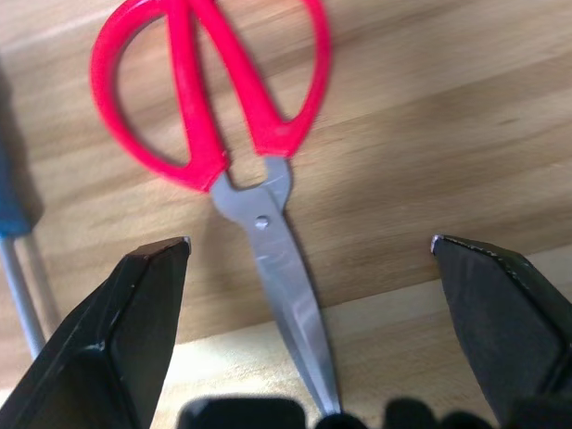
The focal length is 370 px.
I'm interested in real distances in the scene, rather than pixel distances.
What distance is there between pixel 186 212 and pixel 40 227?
5.6cm

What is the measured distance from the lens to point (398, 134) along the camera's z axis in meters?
0.116

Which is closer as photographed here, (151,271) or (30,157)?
(151,271)

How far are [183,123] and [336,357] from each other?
0.091 m

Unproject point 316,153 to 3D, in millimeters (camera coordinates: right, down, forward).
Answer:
(10, -20, 119)

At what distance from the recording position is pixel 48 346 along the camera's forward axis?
0.195 ft

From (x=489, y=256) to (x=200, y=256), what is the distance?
8.3 centimetres

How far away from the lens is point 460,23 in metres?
0.118

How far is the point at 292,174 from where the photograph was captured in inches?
4.67

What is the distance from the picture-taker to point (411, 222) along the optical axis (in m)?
0.110

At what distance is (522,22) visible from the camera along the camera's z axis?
11.5cm

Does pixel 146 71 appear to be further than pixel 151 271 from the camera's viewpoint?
Yes

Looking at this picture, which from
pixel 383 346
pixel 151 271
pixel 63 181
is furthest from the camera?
pixel 63 181

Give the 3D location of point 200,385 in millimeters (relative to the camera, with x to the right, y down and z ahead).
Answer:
(-27, 55, 114)

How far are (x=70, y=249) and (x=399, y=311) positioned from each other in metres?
0.111

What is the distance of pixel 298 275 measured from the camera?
108mm

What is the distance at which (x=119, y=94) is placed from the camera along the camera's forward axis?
0.130 metres

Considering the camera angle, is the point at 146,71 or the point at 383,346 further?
the point at 146,71

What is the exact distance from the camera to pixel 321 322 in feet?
0.348

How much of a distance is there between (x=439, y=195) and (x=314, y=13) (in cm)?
7.1

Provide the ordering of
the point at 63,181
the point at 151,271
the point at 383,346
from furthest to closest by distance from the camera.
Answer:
the point at 63,181
the point at 383,346
the point at 151,271

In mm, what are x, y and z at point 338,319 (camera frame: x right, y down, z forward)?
(16, 31, 108)

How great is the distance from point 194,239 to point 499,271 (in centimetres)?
8.7
